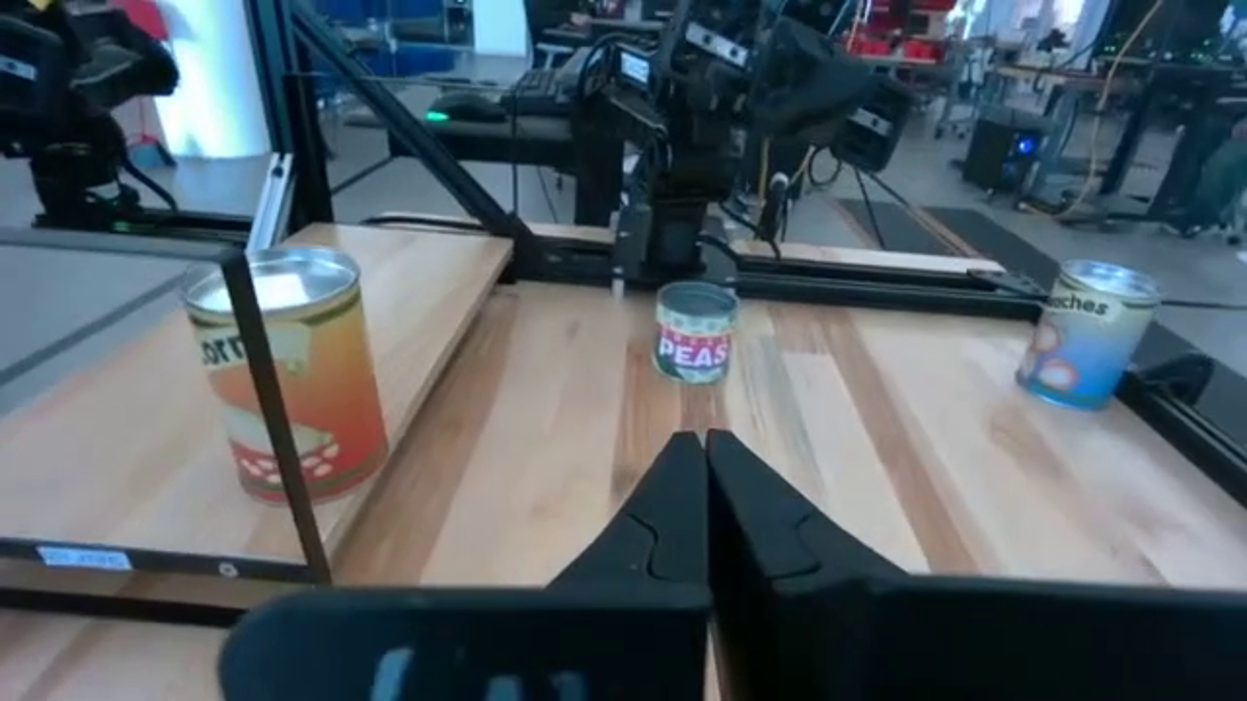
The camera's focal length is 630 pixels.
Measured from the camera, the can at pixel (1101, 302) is 45.1 cm away.
